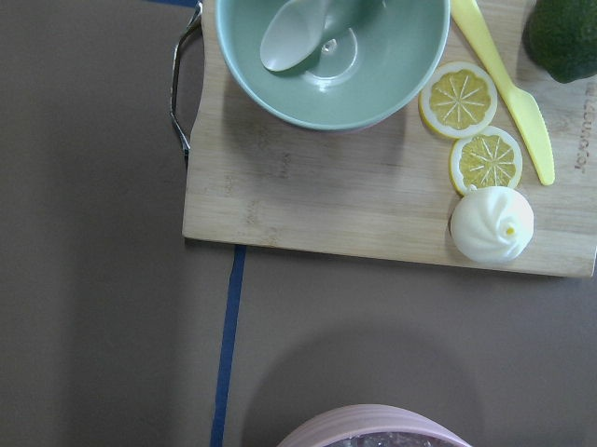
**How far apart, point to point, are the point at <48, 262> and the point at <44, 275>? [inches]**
About 0.4 inches.

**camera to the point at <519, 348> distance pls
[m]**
About 0.355 meters.

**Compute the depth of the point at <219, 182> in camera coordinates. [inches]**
About 12.7 inches.

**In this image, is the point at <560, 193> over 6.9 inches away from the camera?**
Yes.

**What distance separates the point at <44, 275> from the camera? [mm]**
About 328 millimeters.

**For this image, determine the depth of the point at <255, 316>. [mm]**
About 340 millimeters.

